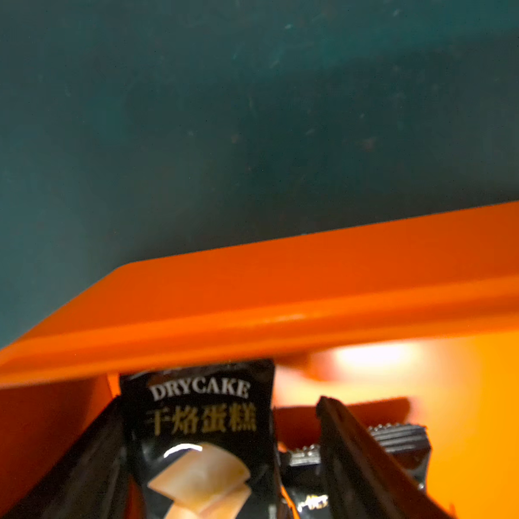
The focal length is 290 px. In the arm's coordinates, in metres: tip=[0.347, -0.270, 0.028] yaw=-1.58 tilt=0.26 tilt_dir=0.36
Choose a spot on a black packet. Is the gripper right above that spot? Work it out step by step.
Black packet: pixel (197, 413)
Spot straight below the gripper: (228, 417)
Offset right in the image ≈ -0.006 m
Offset up in the image ≈ 0.016 m
Image right, in the arm's axes = (cos(yaw), sin(yaw)) = (cos(-1.58), sin(-1.58)) = (-0.009, -1.000)
Image up, in the arm's axes = (-sin(yaw), cos(yaw)) = (1.000, -0.009)
Move = offset right * image right + offset up * image up = -0.006 * (-0.009, -1.000) + 0.016 * (1.000, -0.009) = (0.016, 0.006) m
Goal = tip + move = (0.347, -0.270) + (0.016, 0.006) = (0.363, -0.264) m
Distance to move = sqrt(0.016^2 + 0.006^2) = 0.017 m
Lined up (within 0.02 m)? 0.017 < 0.02, so yes
